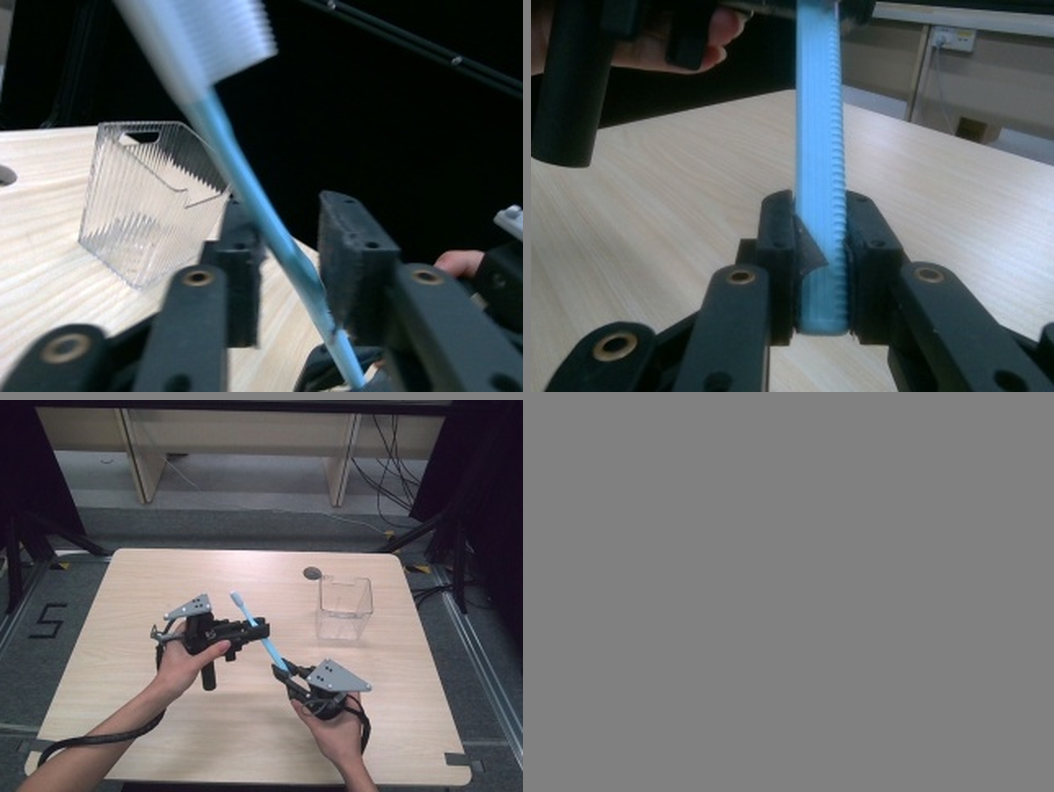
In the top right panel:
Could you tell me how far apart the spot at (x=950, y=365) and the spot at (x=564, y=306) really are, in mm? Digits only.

240

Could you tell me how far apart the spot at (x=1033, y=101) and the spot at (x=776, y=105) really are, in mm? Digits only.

1235

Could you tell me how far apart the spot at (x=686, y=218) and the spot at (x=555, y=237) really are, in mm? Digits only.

102

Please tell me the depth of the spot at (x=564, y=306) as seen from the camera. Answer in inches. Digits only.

8.5

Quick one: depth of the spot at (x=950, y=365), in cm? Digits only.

4.9

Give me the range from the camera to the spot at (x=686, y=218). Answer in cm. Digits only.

30.4

